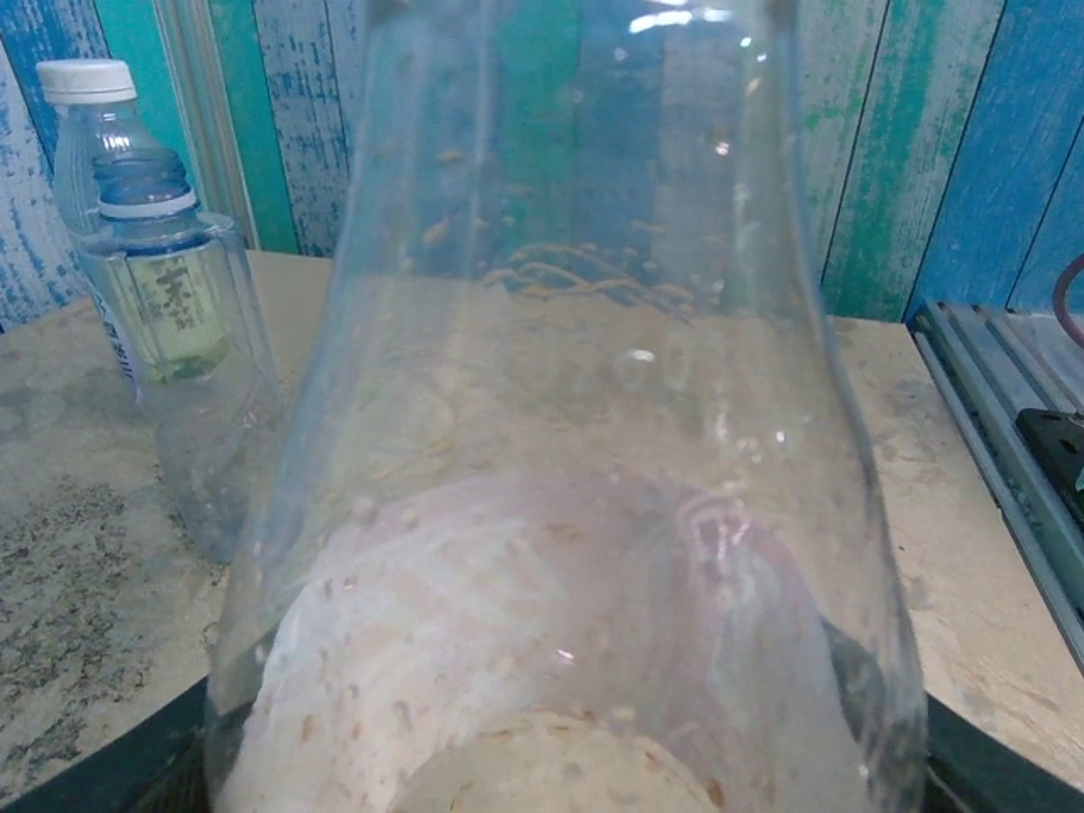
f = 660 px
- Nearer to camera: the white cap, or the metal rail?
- the white cap
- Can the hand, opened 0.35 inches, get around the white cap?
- no
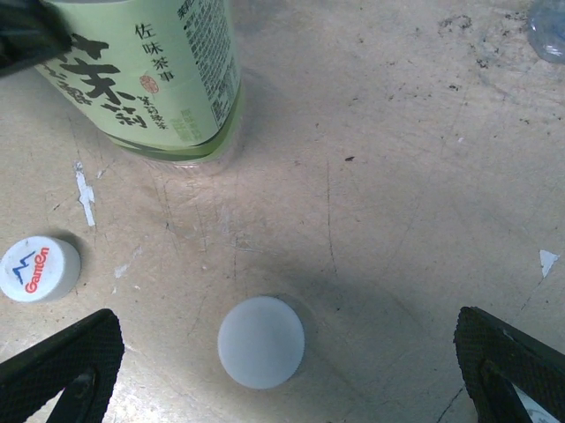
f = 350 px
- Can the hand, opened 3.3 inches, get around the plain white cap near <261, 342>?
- yes
